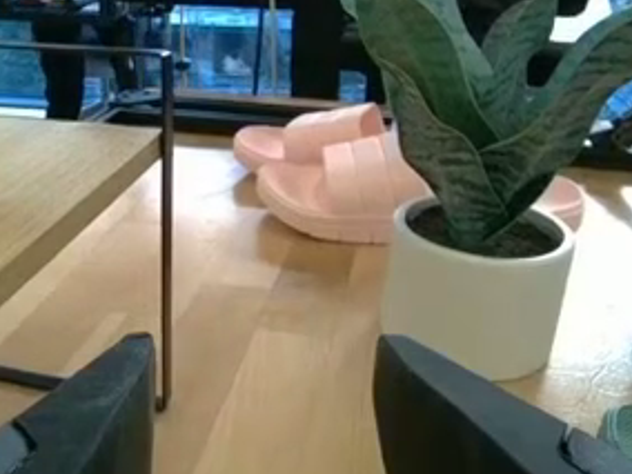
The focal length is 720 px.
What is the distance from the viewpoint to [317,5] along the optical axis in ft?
3.627

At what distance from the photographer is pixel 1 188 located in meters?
0.255

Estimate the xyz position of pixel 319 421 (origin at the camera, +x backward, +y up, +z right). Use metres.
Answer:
(-0.374, -0.095, 0.000)

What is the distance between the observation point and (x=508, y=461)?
7.1cm

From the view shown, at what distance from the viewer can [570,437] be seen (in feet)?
0.252

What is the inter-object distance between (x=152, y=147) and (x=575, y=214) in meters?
0.383

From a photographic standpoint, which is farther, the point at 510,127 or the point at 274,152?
the point at 274,152

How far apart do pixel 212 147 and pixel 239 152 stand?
0.080m

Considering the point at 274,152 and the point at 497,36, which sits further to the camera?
the point at 274,152

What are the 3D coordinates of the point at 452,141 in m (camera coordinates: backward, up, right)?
(-0.363, 0.046, 0.064)

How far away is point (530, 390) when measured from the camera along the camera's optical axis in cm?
41.3

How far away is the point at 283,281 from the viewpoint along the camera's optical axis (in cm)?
50.3

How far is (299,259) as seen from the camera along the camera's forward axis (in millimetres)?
533

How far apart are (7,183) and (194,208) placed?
1.127ft

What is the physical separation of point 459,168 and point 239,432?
172 millimetres

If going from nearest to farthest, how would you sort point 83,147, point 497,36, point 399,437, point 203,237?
point 399,437
point 83,147
point 497,36
point 203,237

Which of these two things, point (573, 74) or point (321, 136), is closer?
point (573, 74)

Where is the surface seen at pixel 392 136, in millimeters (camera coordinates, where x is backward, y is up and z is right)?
(-564, 76, 55)

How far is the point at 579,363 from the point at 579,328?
0.137 ft

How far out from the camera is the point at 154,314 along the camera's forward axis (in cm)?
44.9

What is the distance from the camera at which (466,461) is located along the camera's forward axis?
79 millimetres

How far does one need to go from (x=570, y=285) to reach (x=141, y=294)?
0.969 ft

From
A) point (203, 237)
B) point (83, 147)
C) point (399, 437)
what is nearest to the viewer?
point (399, 437)
